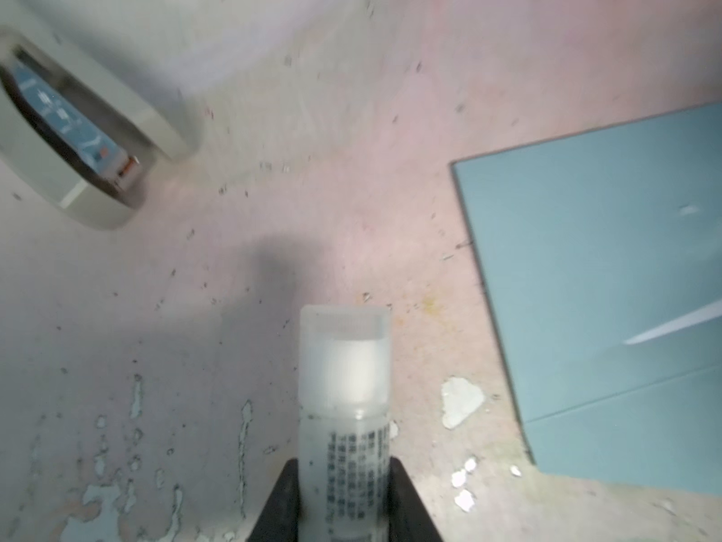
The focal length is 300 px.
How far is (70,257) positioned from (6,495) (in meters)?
0.09

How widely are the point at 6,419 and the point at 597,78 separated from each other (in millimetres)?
297

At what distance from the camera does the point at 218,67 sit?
143mm

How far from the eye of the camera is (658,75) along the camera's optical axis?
16.6cm

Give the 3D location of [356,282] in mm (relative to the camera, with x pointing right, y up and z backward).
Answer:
(-3, -6, -133)

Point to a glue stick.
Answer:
(344, 366)

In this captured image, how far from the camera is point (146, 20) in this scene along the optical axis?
0.468 ft

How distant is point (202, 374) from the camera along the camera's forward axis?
119 millimetres

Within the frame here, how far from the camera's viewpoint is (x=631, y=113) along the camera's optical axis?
16.1cm

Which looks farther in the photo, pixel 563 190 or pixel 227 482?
pixel 563 190

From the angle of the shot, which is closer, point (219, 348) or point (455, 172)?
point (219, 348)

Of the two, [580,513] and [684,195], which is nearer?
[580,513]

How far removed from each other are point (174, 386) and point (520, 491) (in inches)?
5.93

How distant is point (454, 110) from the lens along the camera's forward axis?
0.497ft

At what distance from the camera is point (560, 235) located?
0.15m

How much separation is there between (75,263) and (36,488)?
86 millimetres

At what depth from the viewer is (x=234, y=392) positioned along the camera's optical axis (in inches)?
4.71

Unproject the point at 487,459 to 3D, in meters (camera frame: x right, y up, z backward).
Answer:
(0.053, -0.074, -0.126)
